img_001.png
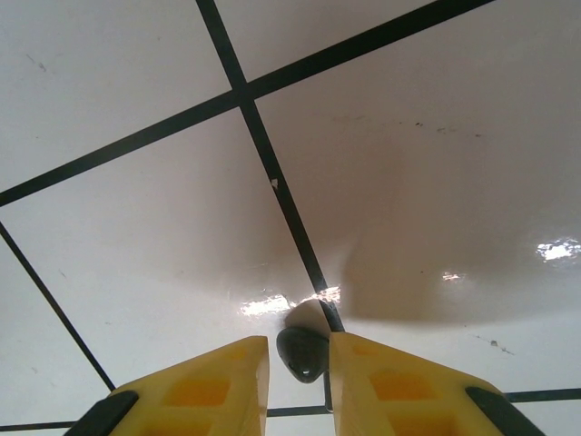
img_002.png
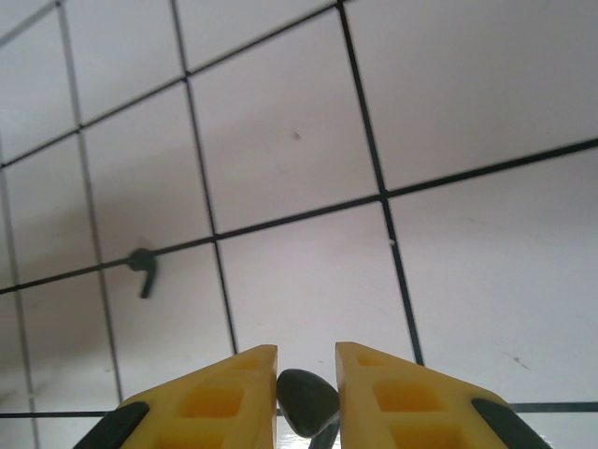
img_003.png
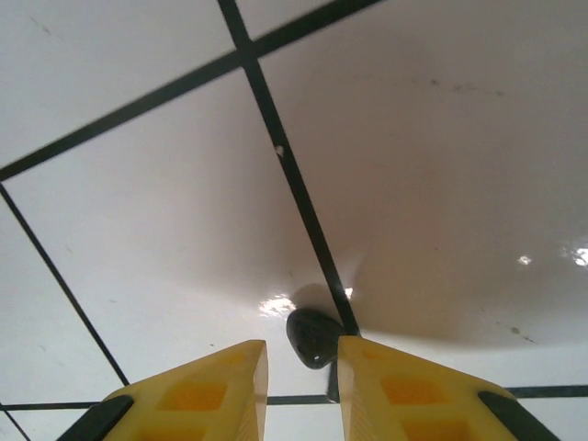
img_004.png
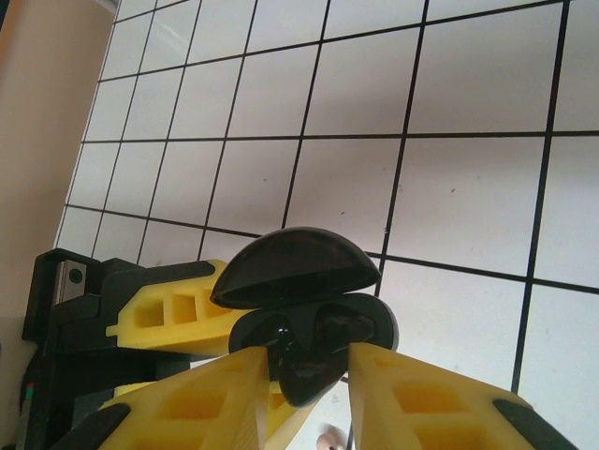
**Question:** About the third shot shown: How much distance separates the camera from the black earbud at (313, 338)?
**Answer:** Approx. 9.7 centimetres

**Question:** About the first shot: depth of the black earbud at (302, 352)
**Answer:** Approx. 10.2 centimetres

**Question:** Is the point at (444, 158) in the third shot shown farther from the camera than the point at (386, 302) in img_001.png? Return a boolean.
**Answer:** False

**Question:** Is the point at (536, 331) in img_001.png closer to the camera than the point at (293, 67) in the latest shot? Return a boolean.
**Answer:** True

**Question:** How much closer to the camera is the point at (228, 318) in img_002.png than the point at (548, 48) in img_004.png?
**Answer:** 4.7 centimetres

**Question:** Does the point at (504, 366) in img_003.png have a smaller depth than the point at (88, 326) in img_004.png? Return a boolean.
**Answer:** True

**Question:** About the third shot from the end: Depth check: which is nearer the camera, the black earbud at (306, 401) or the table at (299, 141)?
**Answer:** The black earbud

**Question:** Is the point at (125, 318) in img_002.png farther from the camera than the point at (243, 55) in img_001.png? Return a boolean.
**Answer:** True

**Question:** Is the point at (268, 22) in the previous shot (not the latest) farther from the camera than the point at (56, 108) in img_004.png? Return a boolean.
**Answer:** False

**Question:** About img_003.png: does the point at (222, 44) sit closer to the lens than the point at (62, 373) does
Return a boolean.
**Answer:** True

